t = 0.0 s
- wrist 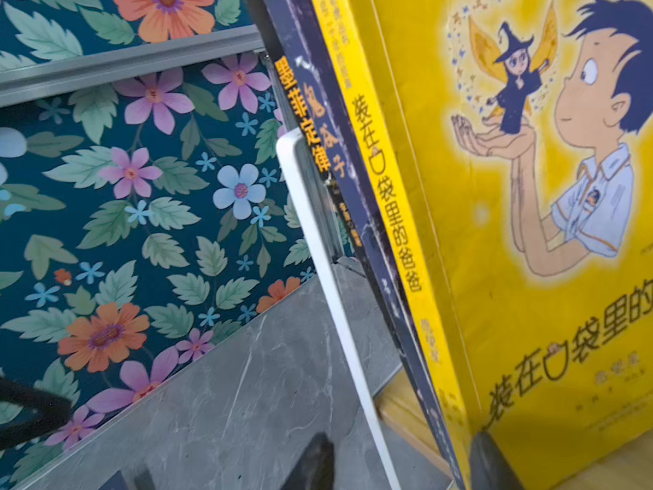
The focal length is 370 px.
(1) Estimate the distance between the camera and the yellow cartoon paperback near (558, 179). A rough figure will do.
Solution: Its depth is about 12 cm.
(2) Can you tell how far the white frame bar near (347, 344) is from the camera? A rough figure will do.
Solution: It's 19 cm away.
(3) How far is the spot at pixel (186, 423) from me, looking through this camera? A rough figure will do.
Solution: It's roughly 53 cm from the lens.
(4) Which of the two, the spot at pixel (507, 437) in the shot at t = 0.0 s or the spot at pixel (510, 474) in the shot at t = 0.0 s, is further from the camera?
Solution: The spot at pixel (507, 437) in the shot at t = 0.0 s is the farther one.
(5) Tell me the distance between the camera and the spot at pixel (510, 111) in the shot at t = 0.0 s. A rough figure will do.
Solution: The camera is 11 cm from the spot at pixel (510, 111) in the shot at t = 0.0 s.
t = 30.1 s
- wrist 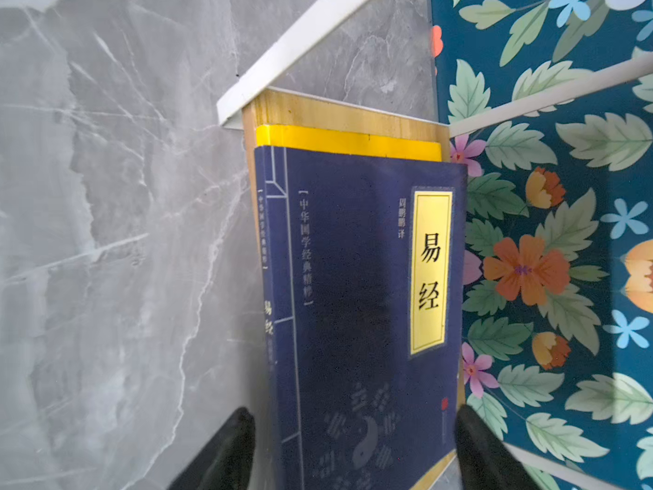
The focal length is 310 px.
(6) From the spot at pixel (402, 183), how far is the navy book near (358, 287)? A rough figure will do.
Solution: Around 6 cm.
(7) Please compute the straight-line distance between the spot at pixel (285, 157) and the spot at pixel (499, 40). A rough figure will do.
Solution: Somewhere around 31 cm.
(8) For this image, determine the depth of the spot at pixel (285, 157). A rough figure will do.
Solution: Roughly 14 cm from the viewpoint.
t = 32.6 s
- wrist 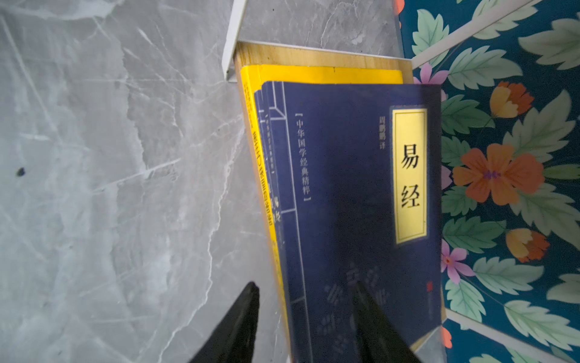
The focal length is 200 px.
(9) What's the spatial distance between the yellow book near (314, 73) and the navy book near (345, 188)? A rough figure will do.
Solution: Around 8 cm, point to point.
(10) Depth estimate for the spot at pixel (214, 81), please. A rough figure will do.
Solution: 16 cm or so.
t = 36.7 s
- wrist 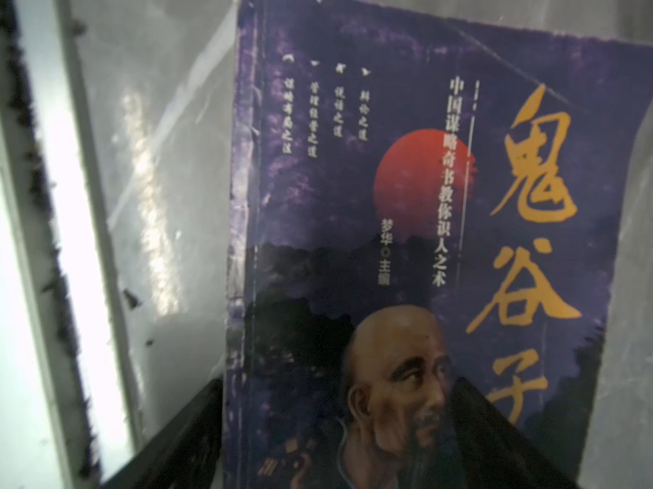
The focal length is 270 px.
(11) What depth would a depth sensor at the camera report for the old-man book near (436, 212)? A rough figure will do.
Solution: The camera is 9 cm from the old-man book near (436, 212).
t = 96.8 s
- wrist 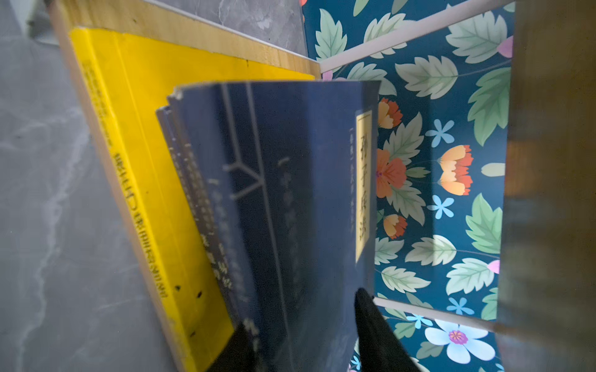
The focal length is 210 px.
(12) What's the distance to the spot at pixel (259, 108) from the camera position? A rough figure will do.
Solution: About 6 cm.
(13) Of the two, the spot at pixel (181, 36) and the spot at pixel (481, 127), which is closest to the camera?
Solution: It looks like the spot at pixel (181, 36) is nearer.
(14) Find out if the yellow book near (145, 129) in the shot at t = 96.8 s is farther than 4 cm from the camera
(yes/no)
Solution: yes
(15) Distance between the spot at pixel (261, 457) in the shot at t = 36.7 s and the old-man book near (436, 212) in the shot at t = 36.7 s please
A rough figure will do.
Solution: Around 9 cm, point to point.
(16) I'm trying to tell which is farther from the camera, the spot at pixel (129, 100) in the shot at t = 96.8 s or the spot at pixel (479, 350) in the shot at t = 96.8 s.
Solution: The farther one is the spot at pixel (479, 350) in the shot at t = 96.8 s.
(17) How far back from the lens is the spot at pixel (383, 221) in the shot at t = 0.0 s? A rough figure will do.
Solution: 12 cm from the camera.
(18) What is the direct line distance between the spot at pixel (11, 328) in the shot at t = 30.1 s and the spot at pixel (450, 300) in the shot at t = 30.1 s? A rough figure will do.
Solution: Roughly 22 cm.
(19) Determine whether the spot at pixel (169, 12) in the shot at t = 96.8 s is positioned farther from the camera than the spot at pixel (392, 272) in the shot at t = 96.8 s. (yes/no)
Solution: no
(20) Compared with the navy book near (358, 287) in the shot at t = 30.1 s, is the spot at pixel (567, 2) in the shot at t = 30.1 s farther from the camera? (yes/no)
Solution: yes
